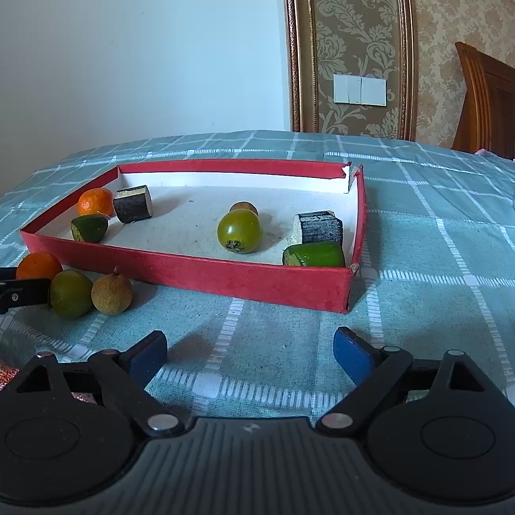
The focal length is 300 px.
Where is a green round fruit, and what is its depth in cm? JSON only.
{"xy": [239, 231], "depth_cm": 21.6}
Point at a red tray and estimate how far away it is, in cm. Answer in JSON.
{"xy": [193, 192], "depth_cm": 33.8}
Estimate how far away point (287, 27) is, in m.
0.612
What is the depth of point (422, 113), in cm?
80.5
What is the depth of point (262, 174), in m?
0.327
